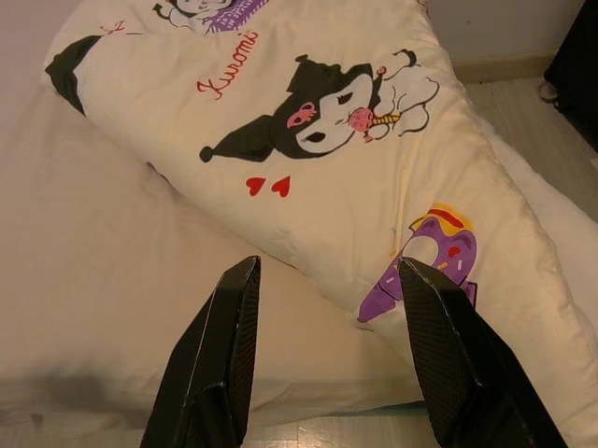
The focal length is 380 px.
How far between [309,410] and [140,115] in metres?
0.436

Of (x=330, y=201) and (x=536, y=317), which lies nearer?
(x=536, y=317)

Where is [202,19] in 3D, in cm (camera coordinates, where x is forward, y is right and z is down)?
(71.5, -18.8, -38.4)

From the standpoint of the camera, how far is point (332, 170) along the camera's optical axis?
0.393 m

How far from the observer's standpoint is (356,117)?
0.415 meters

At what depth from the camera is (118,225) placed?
510mm

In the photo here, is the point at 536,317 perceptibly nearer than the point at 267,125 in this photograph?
Yes

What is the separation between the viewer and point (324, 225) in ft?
1.243

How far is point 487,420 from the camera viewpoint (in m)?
0.071

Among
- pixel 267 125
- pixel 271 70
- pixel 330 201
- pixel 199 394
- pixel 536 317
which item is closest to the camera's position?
pixel 199 394

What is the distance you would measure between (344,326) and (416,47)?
33.0 centimetres

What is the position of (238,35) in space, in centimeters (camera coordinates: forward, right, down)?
(58.6, -9.7, -28.8)

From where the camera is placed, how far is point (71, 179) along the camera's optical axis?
1.815 feet

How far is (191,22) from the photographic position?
709 mm

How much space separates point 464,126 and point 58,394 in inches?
20.94

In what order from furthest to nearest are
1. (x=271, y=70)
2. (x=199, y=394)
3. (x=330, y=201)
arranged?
(x=271, y=70), (x=330, y=201), (x=199, y=394)

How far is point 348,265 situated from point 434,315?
274 millimetres

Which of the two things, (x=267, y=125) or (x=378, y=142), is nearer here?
(x=378, y=142)

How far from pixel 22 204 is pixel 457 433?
62.8 cm

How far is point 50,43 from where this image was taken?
2.480 ft

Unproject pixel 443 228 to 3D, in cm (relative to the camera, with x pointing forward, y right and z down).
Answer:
(31.5, 11.6, 0.5)

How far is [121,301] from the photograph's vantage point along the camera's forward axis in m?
0.459

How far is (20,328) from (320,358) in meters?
0.354
